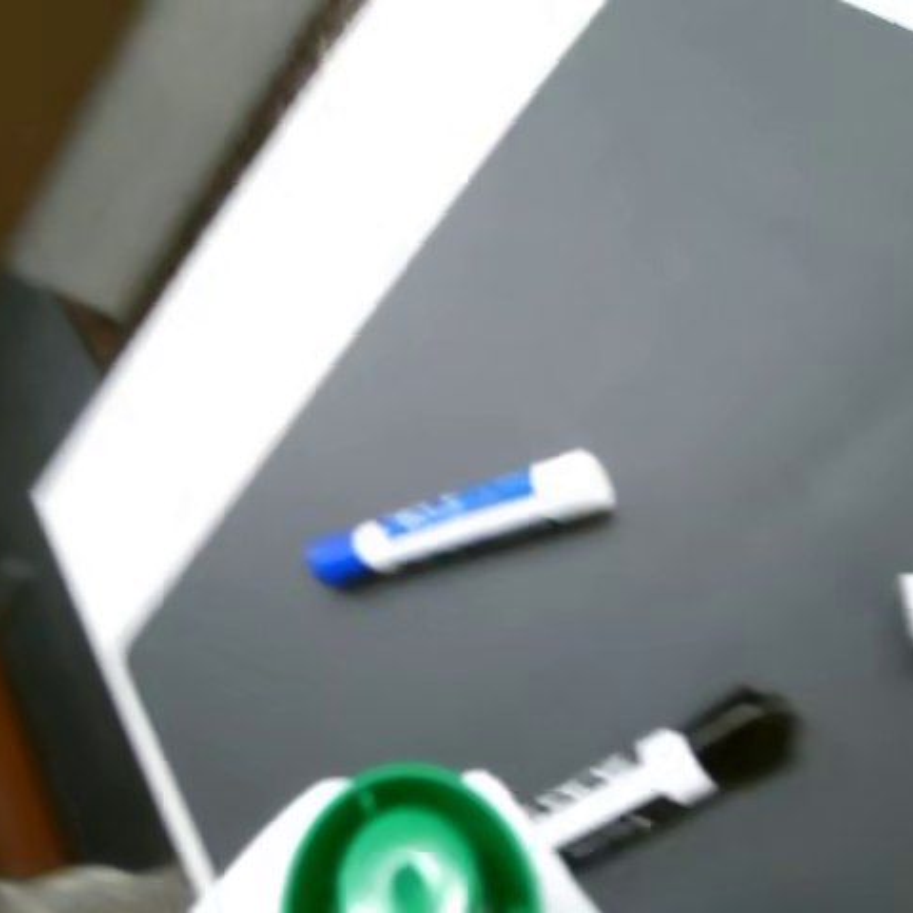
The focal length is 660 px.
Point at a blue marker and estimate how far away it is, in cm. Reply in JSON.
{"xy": [457, 520], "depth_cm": 23.8}
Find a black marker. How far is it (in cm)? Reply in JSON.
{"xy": [664, 773], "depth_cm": 18.8}
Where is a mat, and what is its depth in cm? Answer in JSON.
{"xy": [710, 286], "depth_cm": 21.4}
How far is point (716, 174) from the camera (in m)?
0.219
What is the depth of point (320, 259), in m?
0.316
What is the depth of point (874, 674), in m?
0.176
